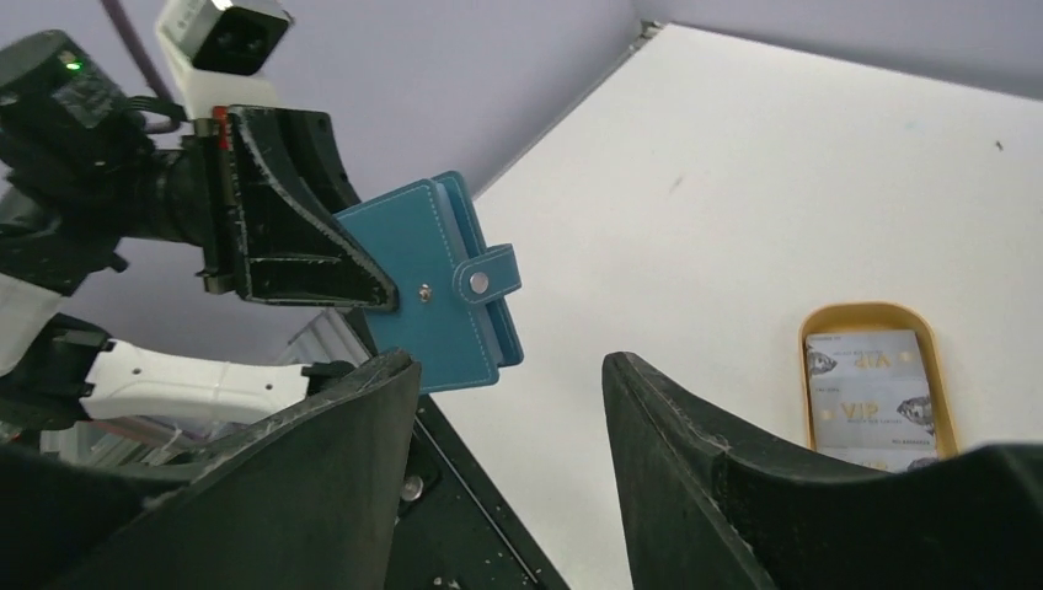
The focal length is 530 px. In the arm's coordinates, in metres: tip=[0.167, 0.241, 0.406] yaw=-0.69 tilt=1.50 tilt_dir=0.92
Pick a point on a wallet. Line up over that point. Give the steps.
Wallet: pixel (415, 226)
Spot straight below the gripper: (713, 568)
Error right in the image: about -0.067 m
Error up in the image: about 0.102 m
Image right, in the arm's axes = (cos(yaw), sin(yaw)) = (cos(-0.69), sin(-0.69)) = (0.771, -0.637)
Image up, in the arm's axes = (-sin(yaw), cos(yaw)) = (0.637, 0.771)
Move = error right * image right + error up * image up = -0.067 * (0.771, -0.637) + 0.102 * (0.637, 0.771) = (0.013, 0.121) m
New position = tip + move = (0.167, 0.241) + (0.013, 0.121) = (0.180, 0.362) m
Length of the move = sqrt(0.013^2 + 0.121^2) = 0.122 m
Lined up before the move (within 0.02 m)? 0.122 >= 0.02, so no
